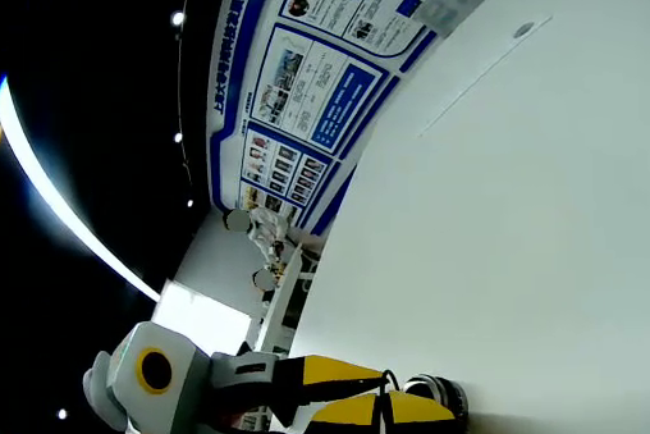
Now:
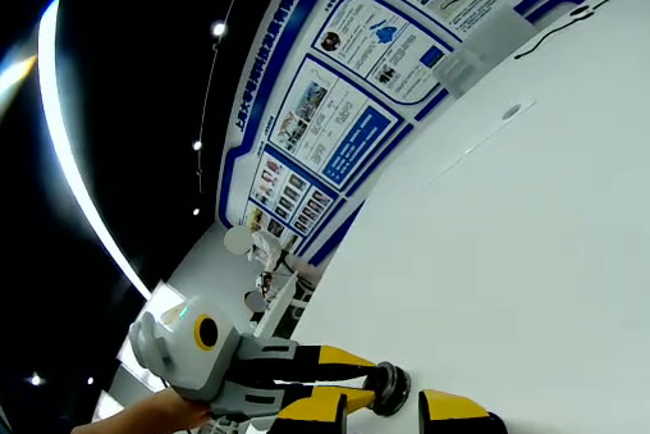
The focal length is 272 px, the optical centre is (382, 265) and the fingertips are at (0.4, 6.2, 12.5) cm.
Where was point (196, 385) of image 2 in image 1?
out of view
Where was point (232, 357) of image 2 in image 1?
[201, 390]
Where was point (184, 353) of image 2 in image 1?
[137, 404]
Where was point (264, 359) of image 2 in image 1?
[239, 385]
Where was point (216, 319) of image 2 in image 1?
[167, 351]
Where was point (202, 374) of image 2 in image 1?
[164, 424]
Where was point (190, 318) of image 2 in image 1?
[130, 360]
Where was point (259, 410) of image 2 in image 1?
out of view
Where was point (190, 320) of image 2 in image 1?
[130, 363]
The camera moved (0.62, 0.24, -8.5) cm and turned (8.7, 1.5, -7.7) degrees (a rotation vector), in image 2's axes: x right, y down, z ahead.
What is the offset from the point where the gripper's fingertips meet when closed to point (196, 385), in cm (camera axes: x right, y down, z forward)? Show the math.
In image 1: out of view, so can't triangulate
Depth by eye ≈ 15.1 cm
Right of the camera ≈ -13.8 cm
Down from the camera ≈ 8.9 cm
Offset = (right, down, depth) − fingertips = (-13.8, 8.9, 15.1) − (0.4, 6.2, 12.5) = (-14.2, 2.7, 2.6) cm
Would the fingertips close on that exact spot? no
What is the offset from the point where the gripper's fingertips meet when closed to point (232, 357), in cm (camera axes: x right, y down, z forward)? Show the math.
In image 1: (201, 390)
Lens distortion: too large to triangulate
Depth by eye ≈ 20.1 cm
Right of the camera ≈ -13.1 cm
Down from the camera ≈ 8.0 cm
Offset = (right, down, depth) − fingertips = (-13.1, 8.0, 20.1) − (0.4, 6.2, 12.5) = (-13.5, 1.8, 7.6) cm
Would the fingertips close on that exact spot? no
